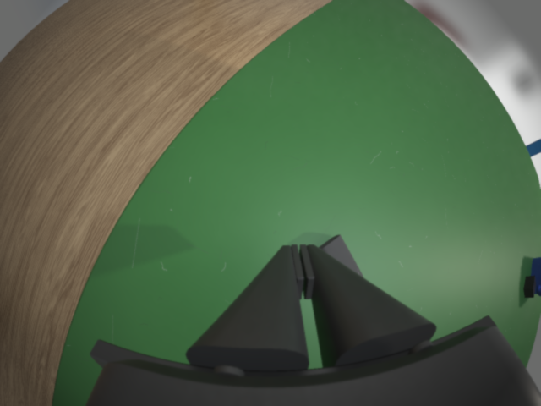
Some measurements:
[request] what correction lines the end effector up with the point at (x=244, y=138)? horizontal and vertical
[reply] 0.024 m to the left and 0.039 m up, then it's aligned.
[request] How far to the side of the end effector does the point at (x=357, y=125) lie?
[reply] 0.050 m to the right, approximately.
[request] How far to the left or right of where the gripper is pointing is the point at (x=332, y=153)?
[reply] I'd say 0.027 m to the right.
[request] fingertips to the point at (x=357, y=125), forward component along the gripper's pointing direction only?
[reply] 0.078 m.
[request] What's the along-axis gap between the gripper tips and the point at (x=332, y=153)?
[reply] 0.058 m or so.
